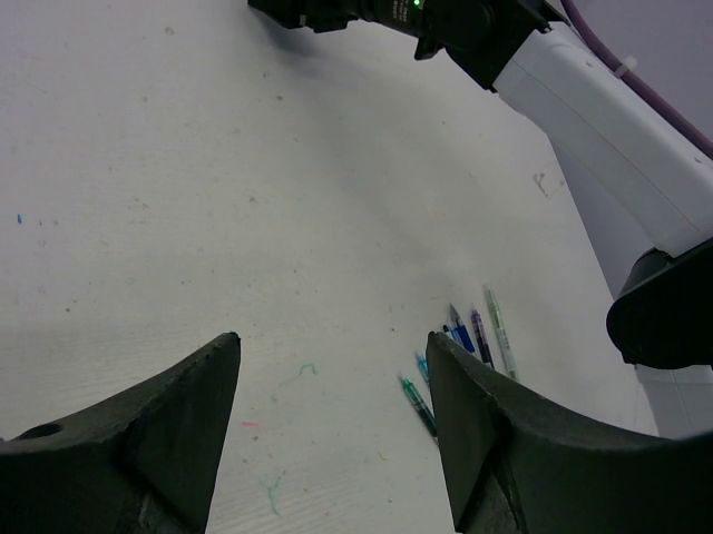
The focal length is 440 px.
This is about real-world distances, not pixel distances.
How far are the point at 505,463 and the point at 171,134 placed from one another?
350mm

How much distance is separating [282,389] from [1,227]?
204mm

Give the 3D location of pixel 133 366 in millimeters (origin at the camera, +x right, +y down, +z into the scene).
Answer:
(-145, 61, 271)

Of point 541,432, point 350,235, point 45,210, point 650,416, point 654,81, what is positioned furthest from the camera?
point 654,81

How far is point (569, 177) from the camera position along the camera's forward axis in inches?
30.51

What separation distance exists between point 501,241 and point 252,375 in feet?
1.231

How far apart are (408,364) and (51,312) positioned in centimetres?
27.5

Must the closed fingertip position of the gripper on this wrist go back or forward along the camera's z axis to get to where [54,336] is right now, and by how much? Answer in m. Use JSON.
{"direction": "forward", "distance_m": 0.104}

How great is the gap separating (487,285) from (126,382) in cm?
38.4

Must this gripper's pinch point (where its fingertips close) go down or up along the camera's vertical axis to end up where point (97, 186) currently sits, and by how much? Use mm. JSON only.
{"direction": "up", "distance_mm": 82}

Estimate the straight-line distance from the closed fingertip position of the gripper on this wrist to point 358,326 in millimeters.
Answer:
235

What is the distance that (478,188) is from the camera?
57.3 cm

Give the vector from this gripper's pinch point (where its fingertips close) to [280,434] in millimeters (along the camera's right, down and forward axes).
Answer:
(-51, 93, 161)

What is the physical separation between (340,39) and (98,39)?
273 mm

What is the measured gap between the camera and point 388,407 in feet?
1.212

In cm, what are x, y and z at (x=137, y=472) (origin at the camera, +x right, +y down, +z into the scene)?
(-4.0, 3.6, 7.6)

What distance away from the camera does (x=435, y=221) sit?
495 mm

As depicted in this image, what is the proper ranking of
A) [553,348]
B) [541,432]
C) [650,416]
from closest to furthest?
[541,432] → [553,348] → [650,416]

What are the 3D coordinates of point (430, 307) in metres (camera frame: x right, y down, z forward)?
(0.068, 0.038, 0.442)

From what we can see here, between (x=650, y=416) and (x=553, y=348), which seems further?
(x=650, y=416)

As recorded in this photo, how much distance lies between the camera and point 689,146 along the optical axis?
0.283 meters

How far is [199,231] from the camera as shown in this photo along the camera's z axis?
0.328 metres

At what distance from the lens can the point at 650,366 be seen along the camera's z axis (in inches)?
12.58

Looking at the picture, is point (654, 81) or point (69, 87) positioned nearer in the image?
point (69, 87)

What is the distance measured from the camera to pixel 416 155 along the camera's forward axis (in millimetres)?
520

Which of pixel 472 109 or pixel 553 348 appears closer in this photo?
pixel 553 348

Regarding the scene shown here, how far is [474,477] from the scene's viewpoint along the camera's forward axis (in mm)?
96
